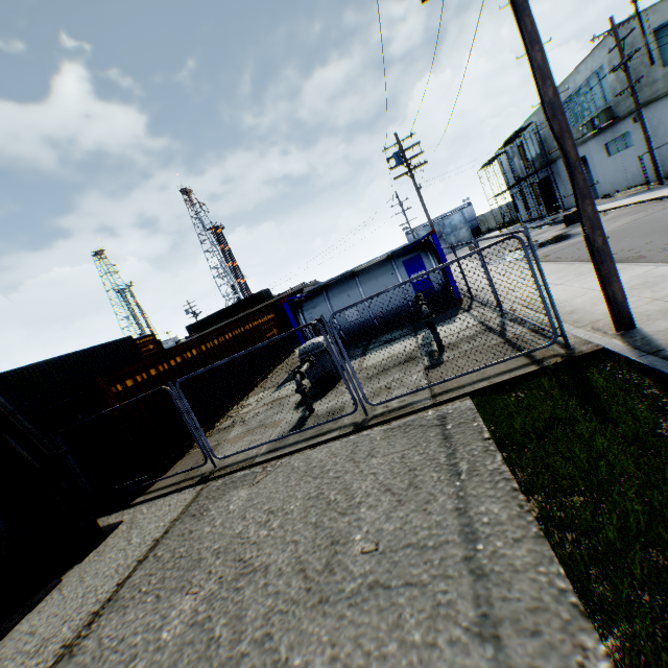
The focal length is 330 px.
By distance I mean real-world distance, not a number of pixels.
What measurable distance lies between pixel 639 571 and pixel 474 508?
3.50 ft

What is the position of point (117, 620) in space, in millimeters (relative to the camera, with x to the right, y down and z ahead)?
(-2152, 2847, 3318)

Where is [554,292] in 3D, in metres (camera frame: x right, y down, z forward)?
(5.97, -1.12, 9.04)

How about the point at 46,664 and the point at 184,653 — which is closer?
the point at 184,653

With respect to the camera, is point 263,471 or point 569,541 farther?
point 263,471

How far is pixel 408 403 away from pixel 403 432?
208cm

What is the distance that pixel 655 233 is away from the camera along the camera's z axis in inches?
438

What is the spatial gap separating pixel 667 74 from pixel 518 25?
87.5 ft

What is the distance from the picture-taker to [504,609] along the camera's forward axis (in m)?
1.95

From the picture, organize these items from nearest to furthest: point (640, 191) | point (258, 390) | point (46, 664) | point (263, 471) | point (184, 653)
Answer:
point (184, 653)
point (46, 664)
point (263, 471)
point (258, 390)
point (640, 191)

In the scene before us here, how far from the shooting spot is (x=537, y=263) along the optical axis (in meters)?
5.54

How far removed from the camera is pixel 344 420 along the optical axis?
6.98 meters

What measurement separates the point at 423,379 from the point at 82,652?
6.26 m

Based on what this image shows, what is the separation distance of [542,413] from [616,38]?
27.1 metres

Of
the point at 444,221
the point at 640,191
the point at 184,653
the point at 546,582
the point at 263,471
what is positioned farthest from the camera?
the point at 444,221

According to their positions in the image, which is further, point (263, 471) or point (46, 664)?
point (263, 471)

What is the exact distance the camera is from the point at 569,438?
3.77 metres

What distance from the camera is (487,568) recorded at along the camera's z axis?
7.27 ft

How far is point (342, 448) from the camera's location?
15.4ft

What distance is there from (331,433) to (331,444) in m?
1.67

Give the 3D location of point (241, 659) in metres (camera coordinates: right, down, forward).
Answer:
(-0.65, 2.30, 2.36)

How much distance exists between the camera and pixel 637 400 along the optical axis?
3.97 m

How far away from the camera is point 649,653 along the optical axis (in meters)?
1.86
